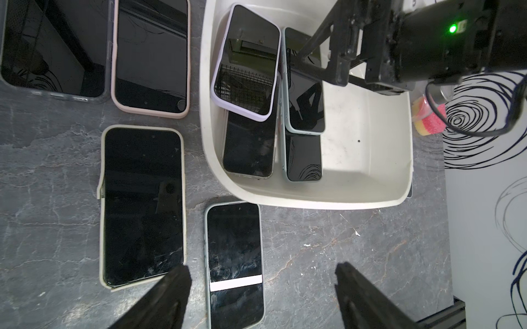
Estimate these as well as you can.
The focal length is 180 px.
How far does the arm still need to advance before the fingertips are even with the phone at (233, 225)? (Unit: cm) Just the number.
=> 11.8
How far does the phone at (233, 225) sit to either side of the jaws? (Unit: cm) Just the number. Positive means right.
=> -3.6
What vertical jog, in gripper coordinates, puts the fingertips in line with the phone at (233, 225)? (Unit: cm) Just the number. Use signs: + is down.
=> 8.3
